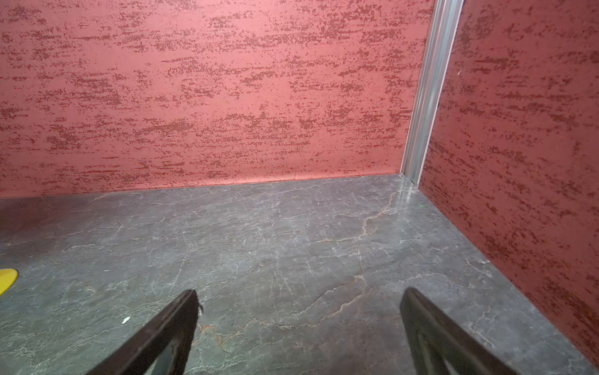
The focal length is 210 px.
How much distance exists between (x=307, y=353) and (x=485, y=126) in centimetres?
38.7

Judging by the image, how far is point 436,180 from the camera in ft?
1.450

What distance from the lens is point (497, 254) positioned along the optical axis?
1.041ft

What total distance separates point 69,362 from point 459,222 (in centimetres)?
56.2

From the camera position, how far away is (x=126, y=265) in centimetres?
29.8

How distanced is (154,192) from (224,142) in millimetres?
187

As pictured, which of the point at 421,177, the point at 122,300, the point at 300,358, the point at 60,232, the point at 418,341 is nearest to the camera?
the point at 418,341

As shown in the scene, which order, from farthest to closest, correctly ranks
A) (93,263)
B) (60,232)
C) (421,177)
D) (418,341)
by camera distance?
1. (421,177)
2. (60,232)
3. (93,263)
4. (418,341)

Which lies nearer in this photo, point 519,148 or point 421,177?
point 519,148

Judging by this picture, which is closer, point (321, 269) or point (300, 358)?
point (300, 358)

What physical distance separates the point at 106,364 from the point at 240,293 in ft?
0.692

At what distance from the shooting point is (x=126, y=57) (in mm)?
382

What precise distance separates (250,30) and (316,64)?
13.1 centimetres

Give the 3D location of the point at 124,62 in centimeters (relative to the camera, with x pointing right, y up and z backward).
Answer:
(-31.5, 20.8, -38.6)

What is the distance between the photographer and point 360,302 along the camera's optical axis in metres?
0.239

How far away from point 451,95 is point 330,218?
30.9 centimetres

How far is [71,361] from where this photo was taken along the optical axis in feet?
0.666

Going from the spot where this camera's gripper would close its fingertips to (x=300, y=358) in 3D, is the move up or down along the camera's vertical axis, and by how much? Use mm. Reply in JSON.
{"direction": "down", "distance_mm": 102}

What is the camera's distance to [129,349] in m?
0.063

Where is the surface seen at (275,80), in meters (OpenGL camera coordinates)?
(-0.039, 0.190, -0.413)

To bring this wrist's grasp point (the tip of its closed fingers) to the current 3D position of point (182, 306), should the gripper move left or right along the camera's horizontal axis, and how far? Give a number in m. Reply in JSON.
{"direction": "left", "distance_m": 0.047}

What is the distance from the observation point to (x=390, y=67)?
0.419m

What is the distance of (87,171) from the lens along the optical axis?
1.593 ft

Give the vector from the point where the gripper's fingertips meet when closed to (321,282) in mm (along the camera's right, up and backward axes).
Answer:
(32, -64, -168)

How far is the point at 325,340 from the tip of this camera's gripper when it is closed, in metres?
0.150

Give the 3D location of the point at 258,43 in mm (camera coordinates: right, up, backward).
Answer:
(-68, 239, -384)

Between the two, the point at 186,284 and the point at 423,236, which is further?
the point at 423,236
